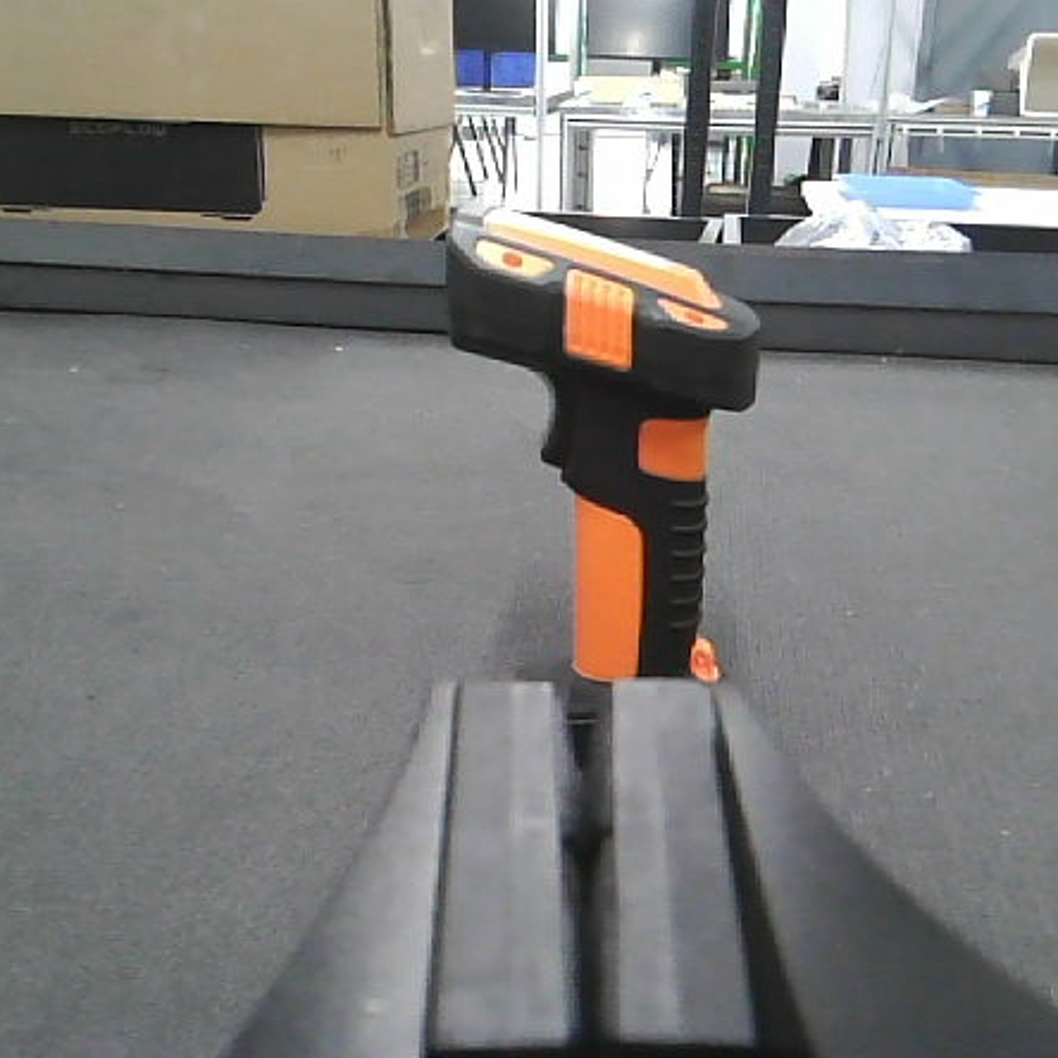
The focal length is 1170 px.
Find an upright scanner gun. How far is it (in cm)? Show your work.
Position in the image: (615, 453)
Endpoints: (602, 237), (602, 680)
Apparent size = 680 - 237 = 443 px
Physical size: about 15.0 cm
Depth = focal length * physical size / apparent size = 1170 * 15.0 / 443 = 39.6 cm
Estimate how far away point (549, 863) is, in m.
0.087
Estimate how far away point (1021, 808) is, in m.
0.393
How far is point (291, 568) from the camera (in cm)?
56.0
